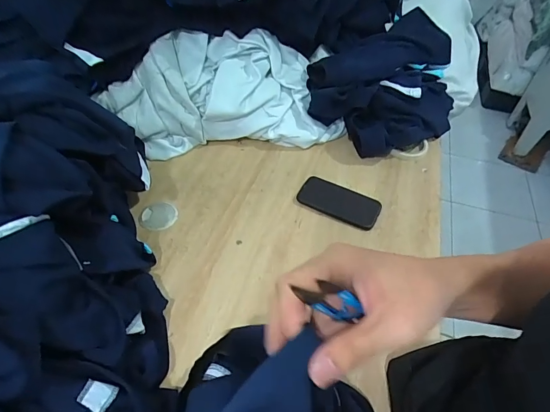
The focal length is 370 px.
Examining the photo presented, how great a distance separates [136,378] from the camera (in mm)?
428

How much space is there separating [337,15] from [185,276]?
2.092ft

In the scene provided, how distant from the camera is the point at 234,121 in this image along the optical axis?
80.1cm

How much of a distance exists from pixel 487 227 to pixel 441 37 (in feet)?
3.87

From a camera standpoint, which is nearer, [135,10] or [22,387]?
[22,387]

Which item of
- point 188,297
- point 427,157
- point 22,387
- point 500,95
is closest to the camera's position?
point 22,387

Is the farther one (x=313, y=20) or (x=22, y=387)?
(x=313, y=20)

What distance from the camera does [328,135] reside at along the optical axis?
850mm

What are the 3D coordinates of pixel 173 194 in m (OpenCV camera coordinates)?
(-0.196, -0.023, 0.720)

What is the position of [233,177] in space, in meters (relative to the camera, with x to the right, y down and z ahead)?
(-0.086, -0.058, 0.762)

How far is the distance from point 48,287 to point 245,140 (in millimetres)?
537

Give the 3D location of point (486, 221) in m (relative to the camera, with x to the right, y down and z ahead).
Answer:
(1.057, 0.077, 1.854)

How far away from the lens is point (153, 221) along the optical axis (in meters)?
0.67

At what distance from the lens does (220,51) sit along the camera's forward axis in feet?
2.63

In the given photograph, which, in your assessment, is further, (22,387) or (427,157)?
(427,157)

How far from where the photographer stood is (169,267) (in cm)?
60.9

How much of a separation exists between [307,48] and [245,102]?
0.23 metres

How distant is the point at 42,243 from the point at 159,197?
12.84 inches

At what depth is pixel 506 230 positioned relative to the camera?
1.79 metres

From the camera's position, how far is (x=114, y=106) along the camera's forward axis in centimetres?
80.0

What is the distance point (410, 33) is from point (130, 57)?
684mm

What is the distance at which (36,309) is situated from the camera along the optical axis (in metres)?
0.38

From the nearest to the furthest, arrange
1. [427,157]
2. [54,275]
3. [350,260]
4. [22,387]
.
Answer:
[350,260] → [22,387] → [54,275] → [427,157]
